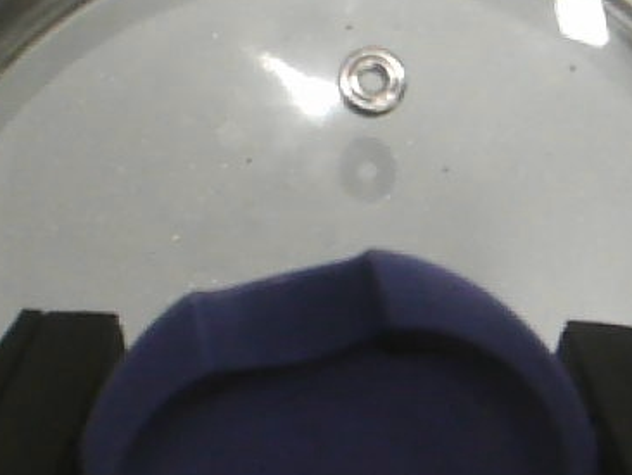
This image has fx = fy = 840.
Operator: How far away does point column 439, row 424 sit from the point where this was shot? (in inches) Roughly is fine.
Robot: Point column 439, row 424 sits about 3 in away.
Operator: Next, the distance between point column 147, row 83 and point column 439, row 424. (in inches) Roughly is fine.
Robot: About 3 in.
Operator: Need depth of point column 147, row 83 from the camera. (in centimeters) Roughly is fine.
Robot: Looks like 15 cm.
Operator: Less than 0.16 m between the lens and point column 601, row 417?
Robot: Yep.
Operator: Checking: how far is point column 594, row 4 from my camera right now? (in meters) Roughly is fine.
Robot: Close to 0.15 m.
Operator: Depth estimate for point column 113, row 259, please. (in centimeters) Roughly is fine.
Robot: Its depth is about 15 cm.
